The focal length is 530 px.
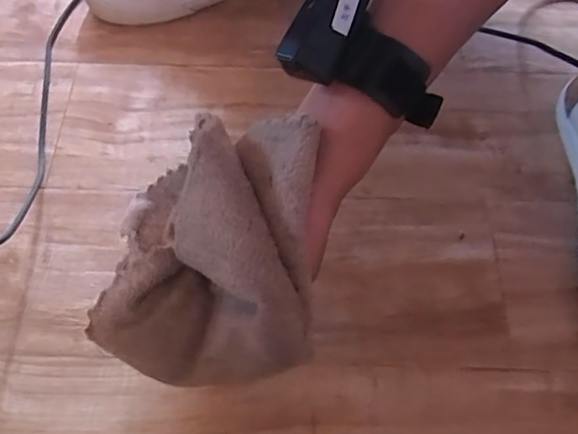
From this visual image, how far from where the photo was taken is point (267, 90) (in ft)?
1.719

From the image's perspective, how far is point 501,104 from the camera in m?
0.521

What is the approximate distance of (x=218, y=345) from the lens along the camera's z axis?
306 millimetres

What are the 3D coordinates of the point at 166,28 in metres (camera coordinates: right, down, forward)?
(-0.131, -0.202, 0.565)

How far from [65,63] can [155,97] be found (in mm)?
104

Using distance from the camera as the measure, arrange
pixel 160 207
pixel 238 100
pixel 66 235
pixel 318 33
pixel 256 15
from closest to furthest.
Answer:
pixel 318 33, pixel 160 207, pixel 66 235, pixel 238 100, pixel 256 15

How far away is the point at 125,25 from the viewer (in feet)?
1.850

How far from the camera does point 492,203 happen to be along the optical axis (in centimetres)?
46.6

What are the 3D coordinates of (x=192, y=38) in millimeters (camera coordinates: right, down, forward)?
(-104, -193, 569)

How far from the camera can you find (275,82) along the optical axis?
1.728 ft

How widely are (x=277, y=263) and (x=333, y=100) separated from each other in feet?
0.364

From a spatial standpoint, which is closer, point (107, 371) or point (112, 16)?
point (107, 371)

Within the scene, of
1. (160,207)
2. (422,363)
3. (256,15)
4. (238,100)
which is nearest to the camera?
(160,207)

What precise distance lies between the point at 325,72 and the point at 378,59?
36 mm

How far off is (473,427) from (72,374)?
11.85 inches

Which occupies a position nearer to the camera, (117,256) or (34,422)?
(34,422)

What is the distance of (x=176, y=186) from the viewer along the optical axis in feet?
1.165

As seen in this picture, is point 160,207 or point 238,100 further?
point 238,100

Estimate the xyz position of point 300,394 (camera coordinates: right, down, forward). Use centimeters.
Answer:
(0.9, 13.4, 40.0)

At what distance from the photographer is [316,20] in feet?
0.973

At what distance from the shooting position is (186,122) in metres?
0.509

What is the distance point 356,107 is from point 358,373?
0.205 m

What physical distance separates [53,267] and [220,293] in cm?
19.3
